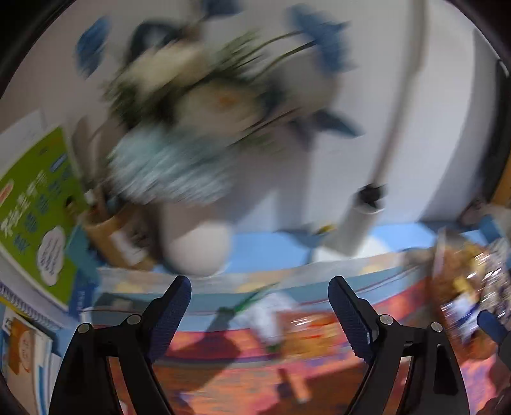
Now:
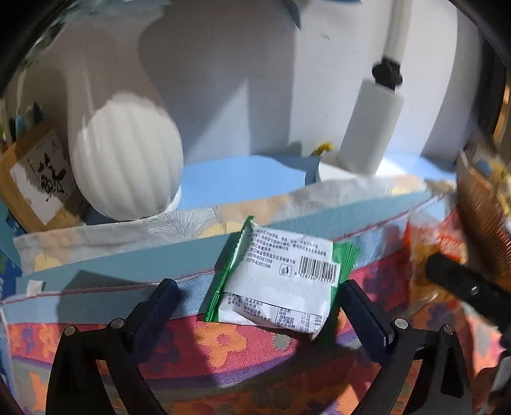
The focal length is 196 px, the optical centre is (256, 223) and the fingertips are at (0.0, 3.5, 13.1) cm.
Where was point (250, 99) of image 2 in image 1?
[277, 197]
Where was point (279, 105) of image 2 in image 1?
[297, 202]
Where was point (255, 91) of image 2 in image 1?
[279, 193]
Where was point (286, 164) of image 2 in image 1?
[298, 239]
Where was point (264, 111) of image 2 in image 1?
[286, 206]
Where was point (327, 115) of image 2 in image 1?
[331, 207]
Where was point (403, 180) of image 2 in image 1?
[380, 258]
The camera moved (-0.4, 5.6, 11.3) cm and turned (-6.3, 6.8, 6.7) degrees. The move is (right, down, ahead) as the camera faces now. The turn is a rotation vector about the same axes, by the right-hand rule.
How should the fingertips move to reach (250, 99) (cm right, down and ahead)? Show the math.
Same point in image 1: (277, 197)
Lens distortion: too large to triangulate
Depth ≈ 17.0 cm
Right of the camera ≈ -0.6 cm
Down from the camera ≈ -12.5 cm
Offset = (right, down, depth) - fingertips = (-0.6, -12.5, 17.0) - (0.0, 3.5, 13.1) = (-0.6, -16.0, 3.9) cm
Between the fingers? no
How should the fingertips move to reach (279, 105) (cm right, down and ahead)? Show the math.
Same point in image 1: (297, 202)
Lens distortion: too large to triangulate
Depth ≈ 18.2 cm
Right of the camera ≈ 2.5 cm
Down from the camera ≈ -12.7 cm
Offset = (right, down, depth) - fingertips = (2.5, -12.7, 18.2) - (0.0, 3.5, 13.1) = (2.5, -16.2, 5.1) cm
Between the fingers? no
